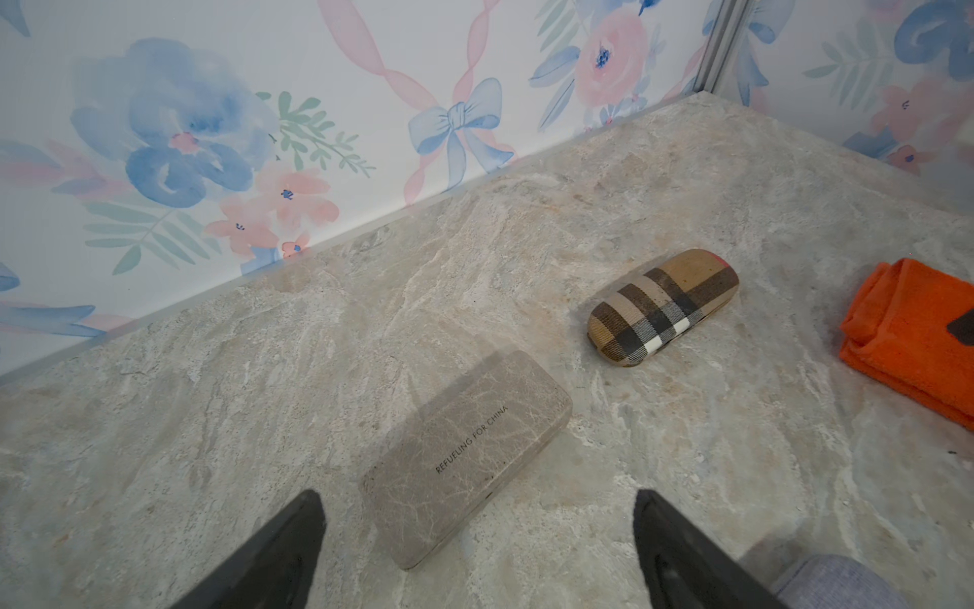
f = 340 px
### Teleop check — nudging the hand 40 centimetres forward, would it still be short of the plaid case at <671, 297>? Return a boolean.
False

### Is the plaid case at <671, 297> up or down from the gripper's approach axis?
Down.

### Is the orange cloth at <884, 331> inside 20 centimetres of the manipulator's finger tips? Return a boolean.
False

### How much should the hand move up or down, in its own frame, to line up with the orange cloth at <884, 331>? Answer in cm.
Down by 5.3 centimetres.

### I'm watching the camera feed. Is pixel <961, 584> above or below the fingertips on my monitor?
Below.

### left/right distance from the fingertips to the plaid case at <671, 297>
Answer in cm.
Right by 17.5 centimetres.

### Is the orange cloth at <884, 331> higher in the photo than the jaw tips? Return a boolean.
True.

